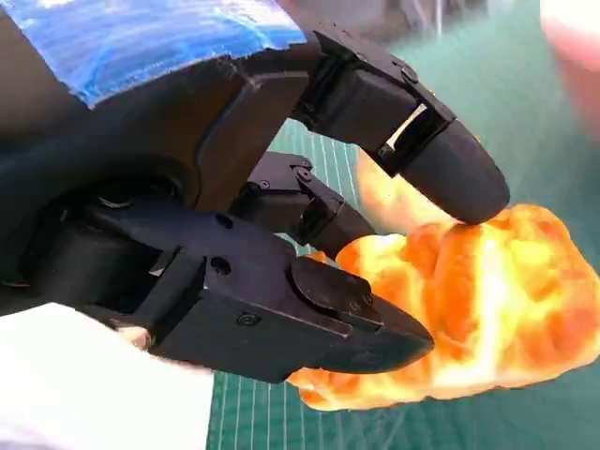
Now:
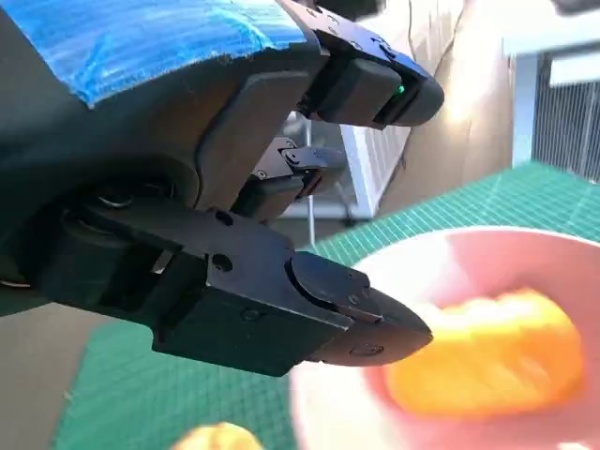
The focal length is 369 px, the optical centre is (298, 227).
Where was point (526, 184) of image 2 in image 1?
out of view
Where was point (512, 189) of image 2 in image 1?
out of view
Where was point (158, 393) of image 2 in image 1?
[321, 137]
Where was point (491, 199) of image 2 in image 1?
out of view
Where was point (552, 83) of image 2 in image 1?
out of view
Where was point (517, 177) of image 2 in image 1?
out of view
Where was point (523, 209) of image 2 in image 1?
out of view
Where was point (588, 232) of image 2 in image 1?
out of view
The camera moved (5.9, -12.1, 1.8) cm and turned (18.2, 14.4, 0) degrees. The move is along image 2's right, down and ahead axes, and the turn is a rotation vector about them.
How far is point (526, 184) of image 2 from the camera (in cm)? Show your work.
Match in image 1: out of view, so can't triangulate
Depth by eye ≈ 43.2 cm
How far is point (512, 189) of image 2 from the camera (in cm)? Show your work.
Match in image 1: out of view, so can't triangulate
Depth by eye ≈ 42.9 cm
